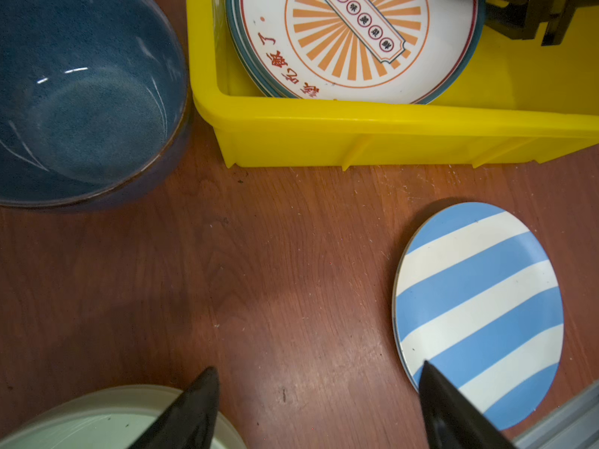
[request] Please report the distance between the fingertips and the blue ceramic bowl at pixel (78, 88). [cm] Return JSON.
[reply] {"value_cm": 25}
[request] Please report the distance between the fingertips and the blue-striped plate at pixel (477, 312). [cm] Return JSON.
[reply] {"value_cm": 23}
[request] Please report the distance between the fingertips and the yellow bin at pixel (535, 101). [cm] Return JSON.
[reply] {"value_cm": 38}
